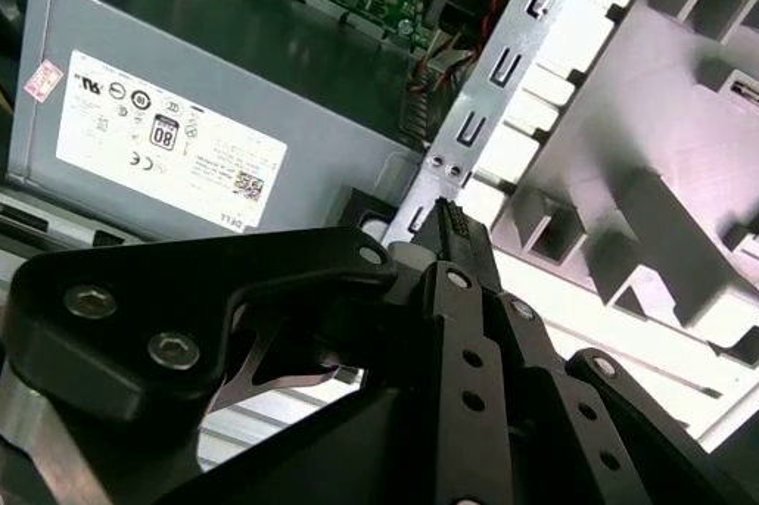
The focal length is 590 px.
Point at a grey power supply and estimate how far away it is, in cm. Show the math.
Position in the image: (195, 103)
Opposite edges: (20, 79), (399, 125)
Size in pixels = √((399 − 20)² + (125 − 79)²) = 382 px
Real size ≈ 13.4 cm
Distance from the camera = focal length × real size ÷ size in pixels = 590 × 13.4 ÷ 382 = 20.7 cm
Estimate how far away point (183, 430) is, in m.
0.077
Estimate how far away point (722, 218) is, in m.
0.385
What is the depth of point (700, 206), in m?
0.382
